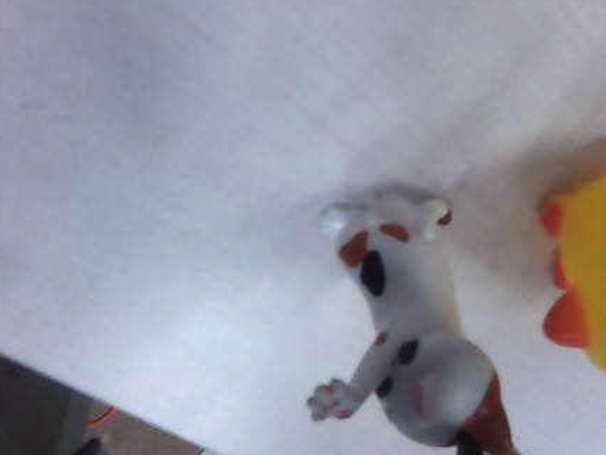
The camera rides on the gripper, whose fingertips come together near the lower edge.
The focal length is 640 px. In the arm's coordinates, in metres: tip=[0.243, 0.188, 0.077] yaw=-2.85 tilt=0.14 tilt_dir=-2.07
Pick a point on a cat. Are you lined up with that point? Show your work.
Cat: pixel (413, 338)
Spot straight below the gripper: (290, 269)
Offset right in the picture ≈ 0.020 m
Offset up in the picture ≈ 0.009 m, ignoring height (the point only appears below the landing spot because of the viewpoint)
Picture right, in the arm's axes = (cos(yaw), sin(yaw)) = (cos(-2.85), sin(-2.85)) = (-0.958, -0.287)
Picture up, in the arm's axes = (-sin(yaw), cos(yaw)) = (0.287, -0.958)
Move = offset right * picture right + offset up * picture up = 0.020 * (-0.958, -0.287) + 0.009 * (0.287, -0.958) = (-0.017, -0.014) m
Target = tip + move = (0.243, 0.188) + (-0.017, -0.014) = (0.226, 0.174) m
Length of the move = sqrt((-0.017)^2 + (-0.014)^2) = 0.022 m
Lined up (within 0.02 m)? 0.022 >= 0.02, so no
